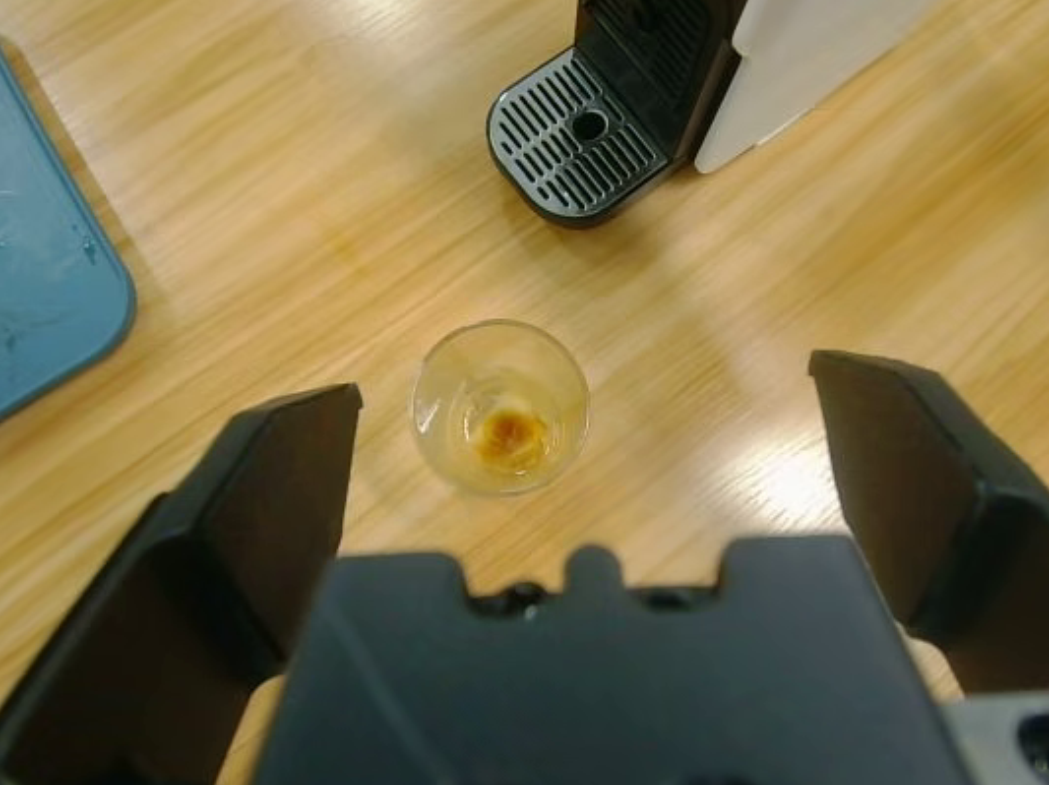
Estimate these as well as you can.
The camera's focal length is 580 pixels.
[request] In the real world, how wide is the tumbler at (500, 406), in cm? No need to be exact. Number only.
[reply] 9
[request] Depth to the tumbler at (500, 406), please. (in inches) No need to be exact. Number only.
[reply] 12
